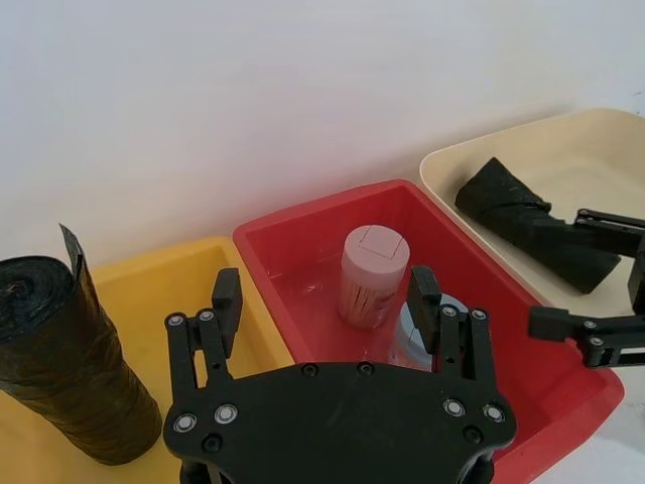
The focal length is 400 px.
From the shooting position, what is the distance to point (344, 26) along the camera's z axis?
302mm

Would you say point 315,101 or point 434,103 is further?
point 434,103

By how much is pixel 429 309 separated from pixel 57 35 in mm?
234

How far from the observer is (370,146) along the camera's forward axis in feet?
1.309

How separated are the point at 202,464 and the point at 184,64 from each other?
23.7 centimetres

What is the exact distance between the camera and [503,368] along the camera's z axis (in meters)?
0.340

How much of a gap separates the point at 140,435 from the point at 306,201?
0.781ft

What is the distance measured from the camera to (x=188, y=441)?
0.322 feet

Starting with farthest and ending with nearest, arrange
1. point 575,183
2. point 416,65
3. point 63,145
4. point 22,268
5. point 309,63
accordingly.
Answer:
point 575,183, point 416,65, point 309,63, point 63,145, point 22,268

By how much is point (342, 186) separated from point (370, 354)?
0.170 metres

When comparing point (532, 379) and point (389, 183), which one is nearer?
point (532, 379)

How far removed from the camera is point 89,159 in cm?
25.3

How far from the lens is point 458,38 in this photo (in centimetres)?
37.7

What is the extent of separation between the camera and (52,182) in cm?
24.8

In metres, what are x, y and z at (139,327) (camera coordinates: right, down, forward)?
(-0.150, 0.069, 0.324)

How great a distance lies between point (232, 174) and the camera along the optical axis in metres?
0.324

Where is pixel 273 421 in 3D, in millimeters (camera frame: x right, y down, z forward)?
(-12, 46, 101)

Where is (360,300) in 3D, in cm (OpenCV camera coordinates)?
(3.2, 4.7, 32.3)

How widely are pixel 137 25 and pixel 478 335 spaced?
0.794ft

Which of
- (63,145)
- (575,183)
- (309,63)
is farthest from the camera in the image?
(575,183)

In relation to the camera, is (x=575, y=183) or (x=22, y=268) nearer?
(x=22, y=268)

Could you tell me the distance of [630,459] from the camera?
0.994ft

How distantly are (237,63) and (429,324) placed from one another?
22.1cm
